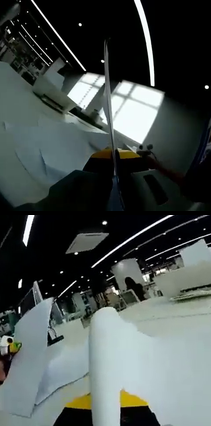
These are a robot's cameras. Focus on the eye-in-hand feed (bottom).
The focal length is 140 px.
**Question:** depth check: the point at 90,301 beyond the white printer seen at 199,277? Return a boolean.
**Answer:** True

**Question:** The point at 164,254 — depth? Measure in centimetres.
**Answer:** Maybe 537.3 centimetres.

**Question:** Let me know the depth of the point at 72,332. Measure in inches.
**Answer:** Around 88.8 inches.

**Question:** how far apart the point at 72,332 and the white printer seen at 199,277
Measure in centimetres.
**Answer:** 201.9 centimetres

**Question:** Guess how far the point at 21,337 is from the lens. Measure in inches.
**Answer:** That's 14.1 inches.

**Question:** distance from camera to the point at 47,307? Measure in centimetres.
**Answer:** I'd estimate 33.4 centimetres.

